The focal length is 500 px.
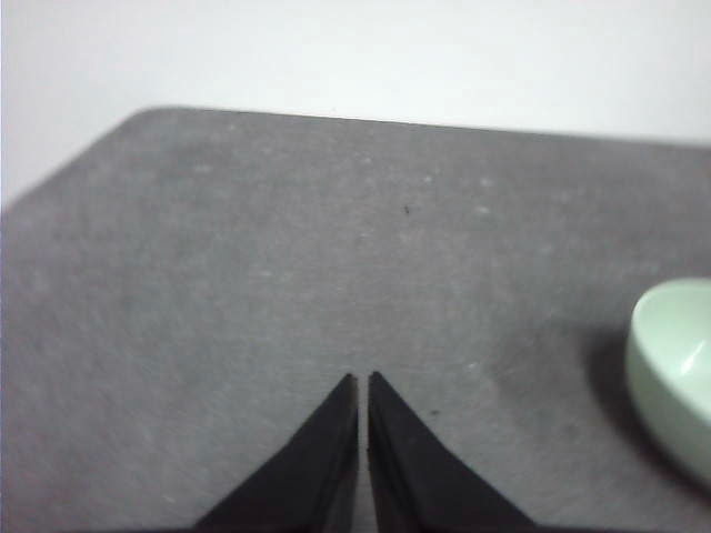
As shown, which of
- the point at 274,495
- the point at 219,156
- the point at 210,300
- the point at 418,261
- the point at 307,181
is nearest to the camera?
the point at 274,495

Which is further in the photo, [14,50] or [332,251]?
[14,50]

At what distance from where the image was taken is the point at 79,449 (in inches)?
9.20

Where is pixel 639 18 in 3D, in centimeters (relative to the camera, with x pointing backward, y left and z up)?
(-63.2, -34.4, 31.2)

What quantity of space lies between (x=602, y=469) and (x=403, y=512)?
0.712 ft

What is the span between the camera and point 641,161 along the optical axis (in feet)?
2.111

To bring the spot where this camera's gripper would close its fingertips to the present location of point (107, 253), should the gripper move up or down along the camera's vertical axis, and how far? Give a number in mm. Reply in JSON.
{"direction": "up", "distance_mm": 39}

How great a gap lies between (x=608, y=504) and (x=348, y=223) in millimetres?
283

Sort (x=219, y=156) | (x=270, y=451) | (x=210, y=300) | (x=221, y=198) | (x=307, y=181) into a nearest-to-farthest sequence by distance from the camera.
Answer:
1. (x=270, y=451)
2. (x=210, y=300)
3. (x=221, y=198)
4. (x=307, y=181)
5. (x=219, y=156)

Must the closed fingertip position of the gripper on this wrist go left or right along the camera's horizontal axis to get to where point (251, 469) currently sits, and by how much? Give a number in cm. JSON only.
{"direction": "left", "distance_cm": 5.3}

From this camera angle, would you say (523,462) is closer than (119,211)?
Yes

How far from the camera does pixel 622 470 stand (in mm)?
251

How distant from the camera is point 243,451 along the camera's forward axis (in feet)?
0.789

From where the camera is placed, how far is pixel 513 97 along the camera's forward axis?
683 mm

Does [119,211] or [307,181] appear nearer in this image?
[119,211]

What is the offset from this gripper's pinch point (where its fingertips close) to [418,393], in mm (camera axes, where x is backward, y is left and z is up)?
(-158, -29, -41)

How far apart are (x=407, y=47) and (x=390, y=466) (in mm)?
646

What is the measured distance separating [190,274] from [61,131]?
478 millimetres

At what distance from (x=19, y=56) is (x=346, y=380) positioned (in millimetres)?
737

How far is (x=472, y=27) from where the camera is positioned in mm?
637

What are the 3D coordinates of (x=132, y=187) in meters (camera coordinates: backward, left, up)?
(-0.464, 0.211, 0.073)

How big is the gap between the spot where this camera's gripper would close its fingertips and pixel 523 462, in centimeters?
16.3

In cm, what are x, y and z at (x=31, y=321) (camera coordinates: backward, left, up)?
(-30.3, 19.8, -3.2)

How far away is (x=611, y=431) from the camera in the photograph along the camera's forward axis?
0.272 metres

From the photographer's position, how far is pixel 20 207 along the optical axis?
1.365 feet

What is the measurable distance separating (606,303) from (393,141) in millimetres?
354

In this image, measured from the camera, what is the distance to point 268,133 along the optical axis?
62.5 centimetres
